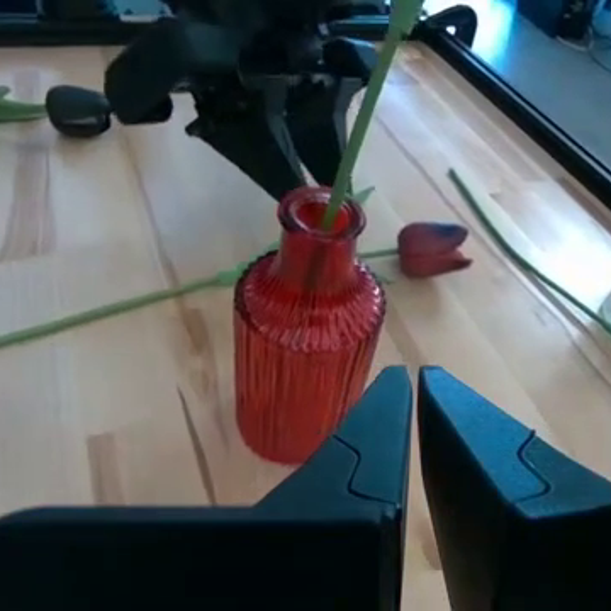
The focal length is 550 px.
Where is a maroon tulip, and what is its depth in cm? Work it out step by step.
Location: (430, 240)
Endpoints: (397, 250), (459, 250)
Span in the image = 459 - 397 = 62 px
Physical span ~ 3.8 cm
Depth = focal length * physical span / span in the image = 550 * 3.8 / 62 = 33.7 cm
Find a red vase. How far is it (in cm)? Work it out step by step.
Location: (309, 291)
Endpoints: (235, 325), (381, 325)
Span in the image = 381 - 235 = 146 px
Physical span ~ 5.5 cm
Depth = focal length * physical span / span in the image = 550 * 5.5 / 146 = 20.7 cm
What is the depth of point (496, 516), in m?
0.063
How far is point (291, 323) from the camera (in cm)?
19.6
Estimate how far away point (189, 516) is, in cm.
3.4
